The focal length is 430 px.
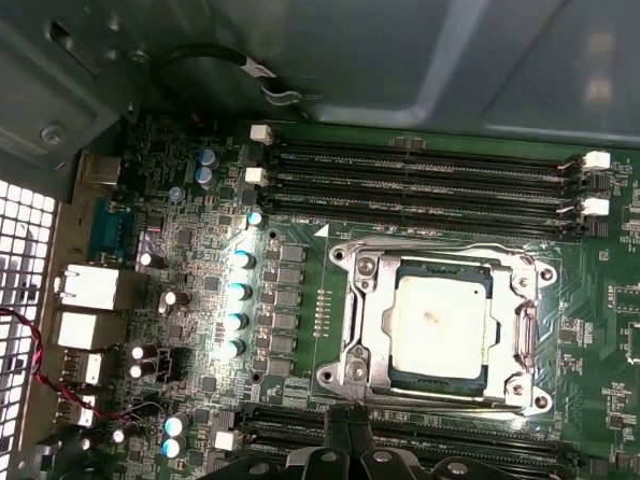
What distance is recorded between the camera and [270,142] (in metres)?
0.197

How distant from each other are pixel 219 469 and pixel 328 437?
36 mm

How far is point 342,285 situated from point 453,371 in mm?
61

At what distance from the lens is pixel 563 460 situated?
17.4 centimetres

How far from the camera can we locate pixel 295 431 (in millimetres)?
186

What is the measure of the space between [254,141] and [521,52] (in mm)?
120

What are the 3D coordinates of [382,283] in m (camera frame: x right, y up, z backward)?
(0.028, -0.019, -0.190)

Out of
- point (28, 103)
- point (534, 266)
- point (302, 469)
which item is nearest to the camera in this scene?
point (302, 469)

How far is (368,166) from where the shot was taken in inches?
7.96

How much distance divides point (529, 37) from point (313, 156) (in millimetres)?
103

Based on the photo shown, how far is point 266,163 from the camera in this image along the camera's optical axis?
0.194m

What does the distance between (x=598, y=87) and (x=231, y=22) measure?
0.134 meters

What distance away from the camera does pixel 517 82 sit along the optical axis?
158 millimetres

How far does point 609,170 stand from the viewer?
0.653ft

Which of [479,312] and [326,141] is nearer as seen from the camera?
[479,312]

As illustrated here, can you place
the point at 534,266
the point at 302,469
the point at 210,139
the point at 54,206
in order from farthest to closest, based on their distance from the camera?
the point at 210,139, the point at 534,266, the point at 54,206, the point at 302,469

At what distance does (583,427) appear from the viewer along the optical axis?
18.4 centimetres

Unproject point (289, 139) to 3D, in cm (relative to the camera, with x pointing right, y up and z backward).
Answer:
(-1.5, 4.8, -20.6)

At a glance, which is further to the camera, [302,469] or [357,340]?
[357,340]

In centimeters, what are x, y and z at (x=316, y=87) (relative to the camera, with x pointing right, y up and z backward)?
(-0.1, 6.6, -18.5)

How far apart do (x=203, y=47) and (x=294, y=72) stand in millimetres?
38

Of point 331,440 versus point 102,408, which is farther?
point 102,408

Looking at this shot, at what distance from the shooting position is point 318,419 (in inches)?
7.37
